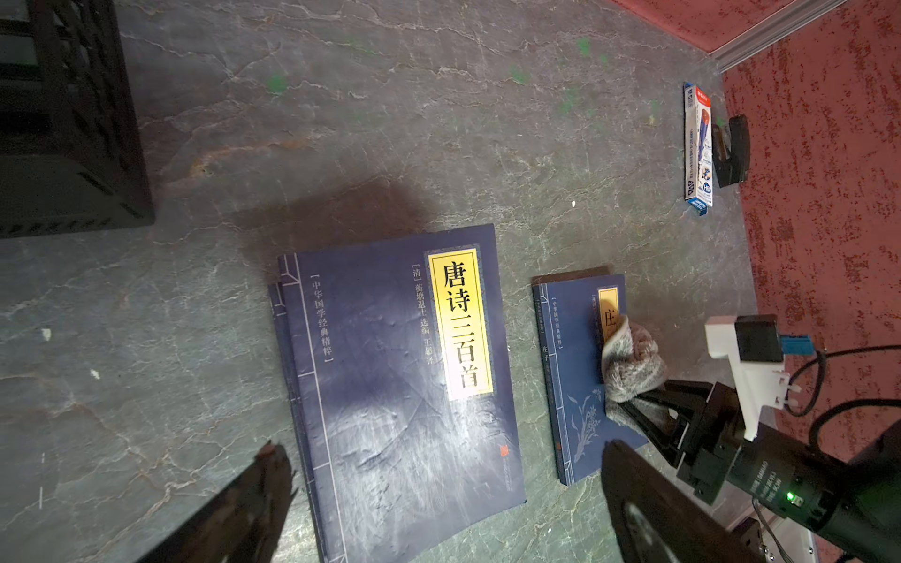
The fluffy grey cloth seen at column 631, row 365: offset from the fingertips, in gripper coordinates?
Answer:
right by 18.6cm; down by 12.7cm; forward by 18.4cm
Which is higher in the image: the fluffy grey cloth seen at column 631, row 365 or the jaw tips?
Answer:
the fluffy grey cloth seen at column 631, row 365
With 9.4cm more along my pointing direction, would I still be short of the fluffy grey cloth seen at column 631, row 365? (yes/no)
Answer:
yes
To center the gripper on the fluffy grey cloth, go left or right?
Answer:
right
